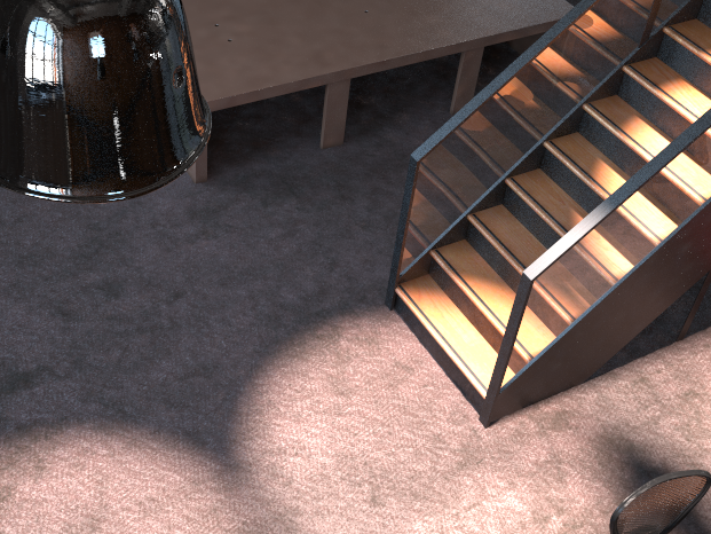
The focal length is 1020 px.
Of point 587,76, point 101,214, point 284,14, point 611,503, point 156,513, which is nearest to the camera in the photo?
point 156,513

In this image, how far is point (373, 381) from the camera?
652 centimetres

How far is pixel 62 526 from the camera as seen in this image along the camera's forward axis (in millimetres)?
5508

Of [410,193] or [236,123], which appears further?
[236,123]

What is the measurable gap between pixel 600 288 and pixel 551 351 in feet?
1.61

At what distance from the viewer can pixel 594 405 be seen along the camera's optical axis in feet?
21.6

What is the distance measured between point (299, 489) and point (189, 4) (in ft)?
14.3

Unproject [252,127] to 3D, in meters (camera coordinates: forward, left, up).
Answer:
(8.41, 0.85, 1.15)

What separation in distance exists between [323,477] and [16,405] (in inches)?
75.4

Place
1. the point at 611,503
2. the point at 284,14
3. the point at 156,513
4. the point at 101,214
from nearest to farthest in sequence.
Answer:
the point at 156,513 < the point at 611,503 < the point at 101,214 < the point at 284,14

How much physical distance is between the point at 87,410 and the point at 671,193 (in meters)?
3.64

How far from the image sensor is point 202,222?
747cm

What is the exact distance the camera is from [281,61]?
7.83 meters

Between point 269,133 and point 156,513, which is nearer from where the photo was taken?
point 156,513

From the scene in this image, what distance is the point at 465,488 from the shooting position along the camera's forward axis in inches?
236

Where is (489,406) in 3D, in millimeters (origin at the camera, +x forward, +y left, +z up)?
(6217, -817, -851)

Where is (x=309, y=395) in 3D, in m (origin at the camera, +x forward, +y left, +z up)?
(6.38, 0.29, -0.81)

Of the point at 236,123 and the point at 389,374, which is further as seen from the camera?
the point at 236,123

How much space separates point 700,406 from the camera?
6.66 meters

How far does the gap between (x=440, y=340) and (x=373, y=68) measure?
2.51 metres

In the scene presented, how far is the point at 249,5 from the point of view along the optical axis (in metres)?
8.41

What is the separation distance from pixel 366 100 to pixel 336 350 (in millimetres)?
2963

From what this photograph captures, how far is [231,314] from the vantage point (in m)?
6.83
